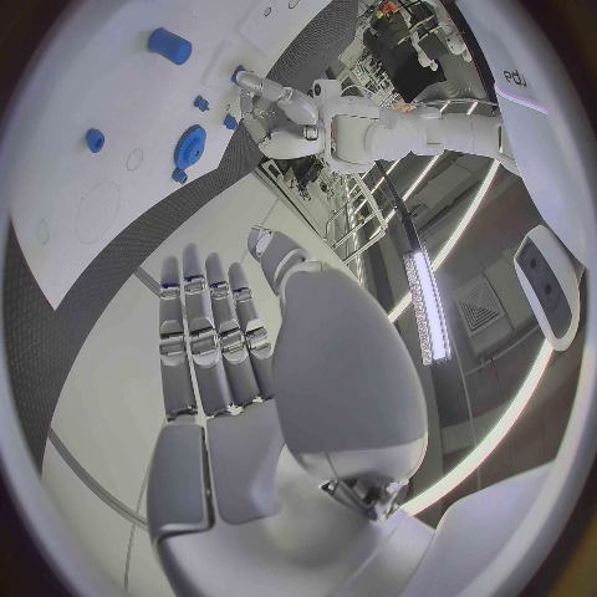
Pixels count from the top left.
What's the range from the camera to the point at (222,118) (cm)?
22.9 centimeters
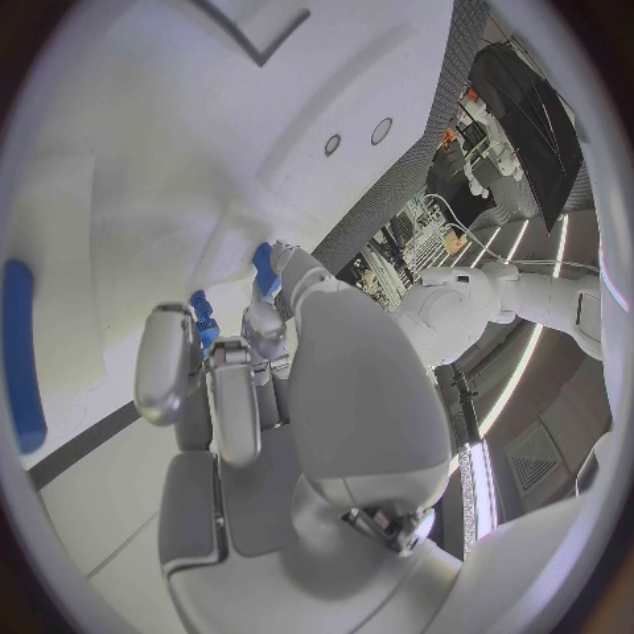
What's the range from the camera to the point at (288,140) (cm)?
7.6 centimeters
